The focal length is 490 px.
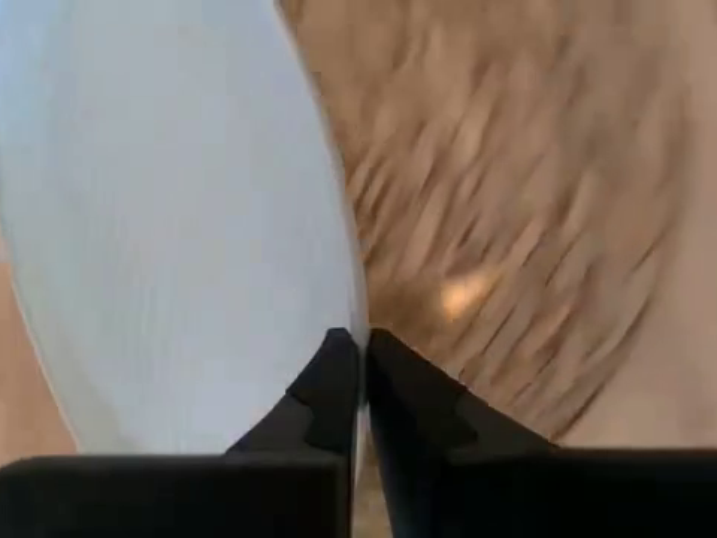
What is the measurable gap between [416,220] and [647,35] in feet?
0.439

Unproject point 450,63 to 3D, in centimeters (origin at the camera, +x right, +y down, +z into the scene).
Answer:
(4.5, -10.2, 24.5)

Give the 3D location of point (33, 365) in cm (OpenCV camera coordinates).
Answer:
(-21.2, 6.3, 30.0)

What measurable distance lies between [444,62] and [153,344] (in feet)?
0.628

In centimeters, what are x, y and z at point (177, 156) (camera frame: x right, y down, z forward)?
(-5.3, -3.3, 13.8)

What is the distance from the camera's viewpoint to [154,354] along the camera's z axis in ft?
0.502

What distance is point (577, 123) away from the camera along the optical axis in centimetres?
22.8

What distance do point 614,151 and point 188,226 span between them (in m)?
0.186

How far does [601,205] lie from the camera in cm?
22.1

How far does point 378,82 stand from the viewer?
0.253 m

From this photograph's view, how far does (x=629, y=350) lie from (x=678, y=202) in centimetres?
6.8

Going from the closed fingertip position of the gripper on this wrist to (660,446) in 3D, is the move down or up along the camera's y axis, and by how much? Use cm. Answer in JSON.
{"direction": "down", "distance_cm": 5.4}

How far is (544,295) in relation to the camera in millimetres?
221

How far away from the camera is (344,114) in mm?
255

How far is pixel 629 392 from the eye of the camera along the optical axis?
216 millimetres

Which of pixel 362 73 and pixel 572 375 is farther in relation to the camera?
pixel 362 73

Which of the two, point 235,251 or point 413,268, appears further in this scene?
point 413,268

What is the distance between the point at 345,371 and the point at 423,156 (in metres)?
0.179

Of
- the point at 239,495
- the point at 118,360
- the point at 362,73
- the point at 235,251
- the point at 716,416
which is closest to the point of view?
the point at 239,495

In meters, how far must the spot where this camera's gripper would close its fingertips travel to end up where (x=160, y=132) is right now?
0.090

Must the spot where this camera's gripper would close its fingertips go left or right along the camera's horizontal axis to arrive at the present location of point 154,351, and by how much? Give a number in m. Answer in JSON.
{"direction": "left", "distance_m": 0.068}

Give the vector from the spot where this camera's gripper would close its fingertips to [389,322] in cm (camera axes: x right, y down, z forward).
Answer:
(1.2, 0.6, 12.6)

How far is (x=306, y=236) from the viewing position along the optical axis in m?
0.126

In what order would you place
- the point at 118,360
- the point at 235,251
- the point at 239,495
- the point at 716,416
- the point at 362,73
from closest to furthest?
the point at 239,495 → the point at 235,251 → the point at 118,360 → the point at 716,416 → the point at 362,73

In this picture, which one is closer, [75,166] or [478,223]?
[75,166]

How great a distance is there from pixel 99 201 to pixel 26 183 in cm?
3.6

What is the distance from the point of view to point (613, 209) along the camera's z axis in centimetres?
21.9
